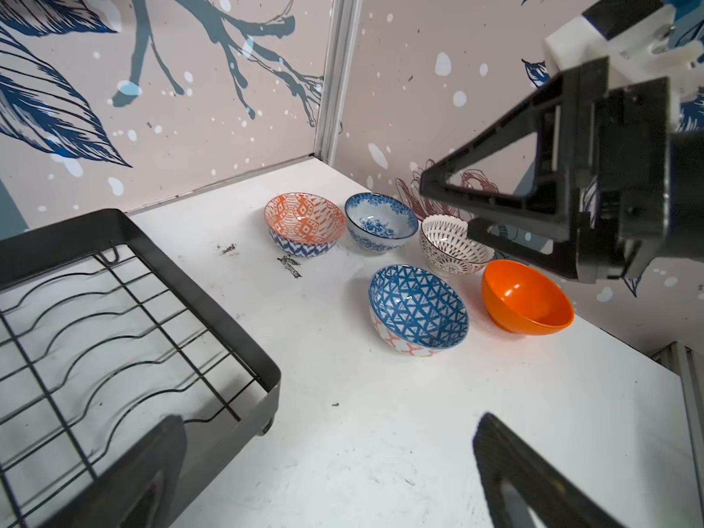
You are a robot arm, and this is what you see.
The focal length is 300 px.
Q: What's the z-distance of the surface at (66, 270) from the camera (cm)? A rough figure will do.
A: 30
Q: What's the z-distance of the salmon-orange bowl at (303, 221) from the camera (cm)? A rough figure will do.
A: 47
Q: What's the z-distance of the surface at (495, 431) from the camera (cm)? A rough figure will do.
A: 9
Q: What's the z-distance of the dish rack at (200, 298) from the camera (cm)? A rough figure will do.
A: 28
